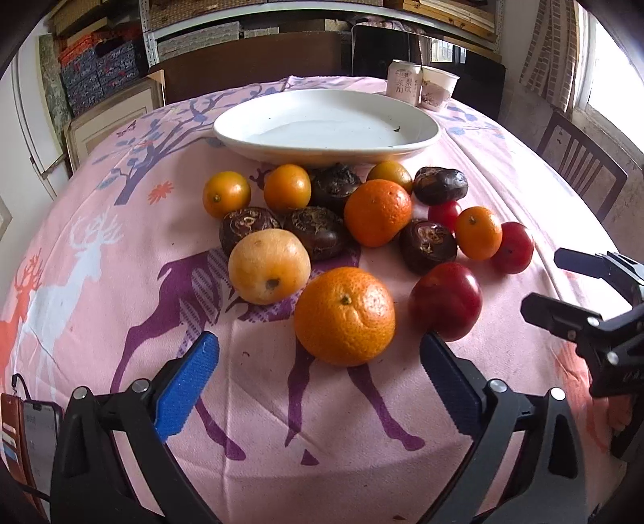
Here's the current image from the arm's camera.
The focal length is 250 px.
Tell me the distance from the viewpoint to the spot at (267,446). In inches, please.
3.6 in.
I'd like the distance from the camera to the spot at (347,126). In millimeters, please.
275 mm.
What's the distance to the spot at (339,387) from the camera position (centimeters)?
11.1 cm.
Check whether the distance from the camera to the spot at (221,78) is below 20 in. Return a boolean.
False
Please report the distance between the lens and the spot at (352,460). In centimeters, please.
8.8 cm.
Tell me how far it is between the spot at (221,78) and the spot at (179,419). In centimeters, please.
121.7 cm.
